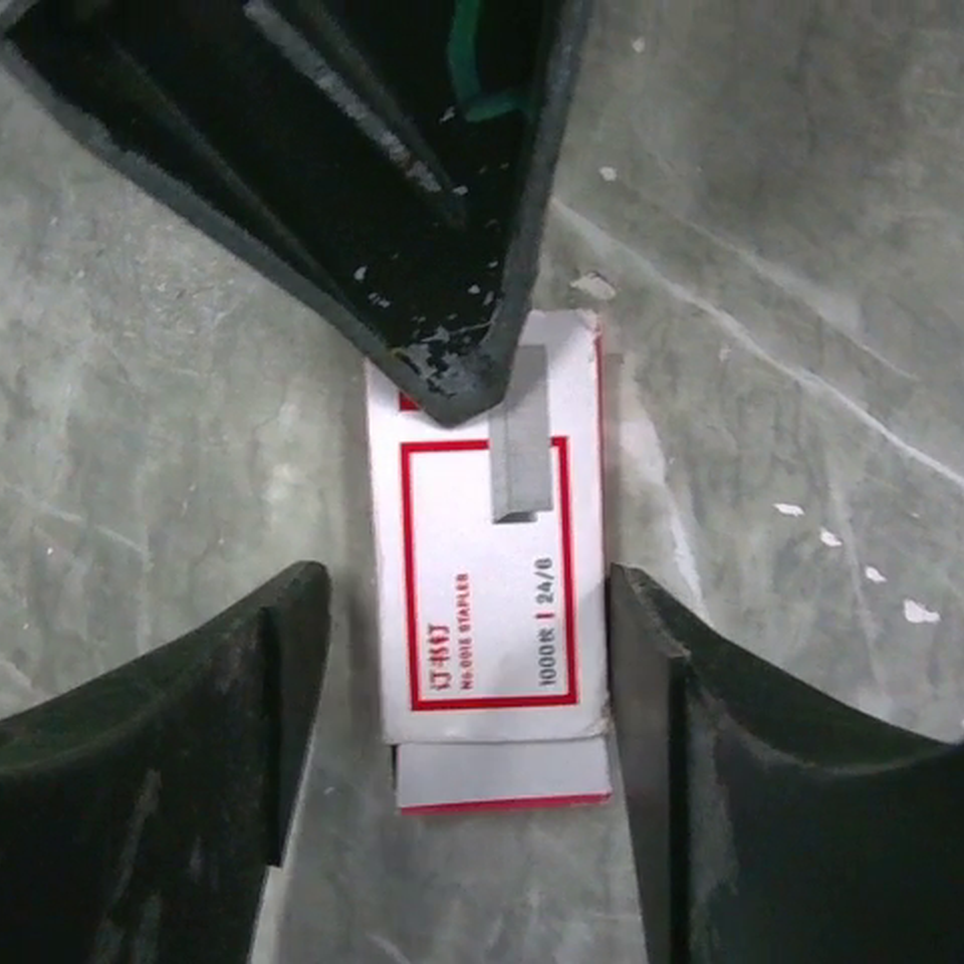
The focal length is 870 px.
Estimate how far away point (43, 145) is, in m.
0.151
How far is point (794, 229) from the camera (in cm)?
15.4
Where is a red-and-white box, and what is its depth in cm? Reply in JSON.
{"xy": [491, 587], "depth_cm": 14.1}
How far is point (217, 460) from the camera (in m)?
0.153
